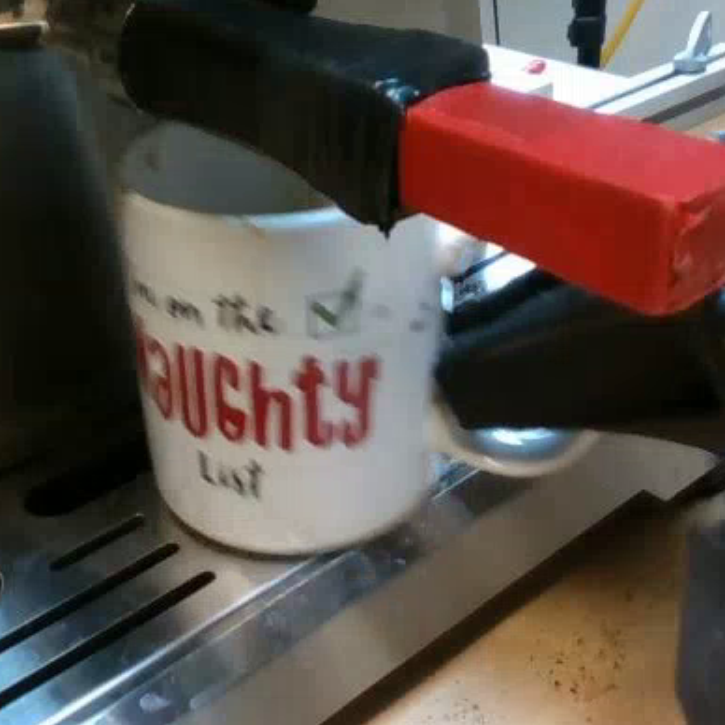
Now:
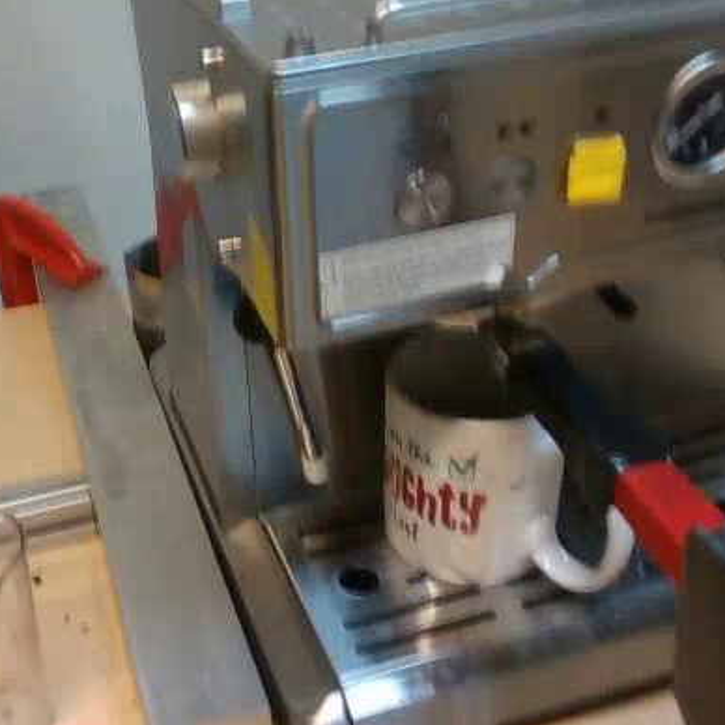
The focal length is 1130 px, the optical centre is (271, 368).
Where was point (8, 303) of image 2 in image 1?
out of view
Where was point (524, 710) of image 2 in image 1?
[297, 723]
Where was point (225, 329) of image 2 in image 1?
out of view
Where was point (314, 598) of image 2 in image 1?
out of view
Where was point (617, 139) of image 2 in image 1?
out of view
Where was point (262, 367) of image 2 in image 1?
out of view
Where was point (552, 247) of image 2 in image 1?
out of view
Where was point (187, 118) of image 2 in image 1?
out of view
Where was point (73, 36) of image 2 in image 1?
out of view
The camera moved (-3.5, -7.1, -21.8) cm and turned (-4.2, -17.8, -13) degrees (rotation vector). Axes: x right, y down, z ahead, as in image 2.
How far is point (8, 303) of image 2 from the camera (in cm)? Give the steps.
In image 1: out of view, so can't triangulate
Depth by eye ≈ 85.1 cm
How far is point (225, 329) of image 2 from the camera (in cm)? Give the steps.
In image 1: out of view, so can't triangulate
Depth by eye ≈ 50.2 cm
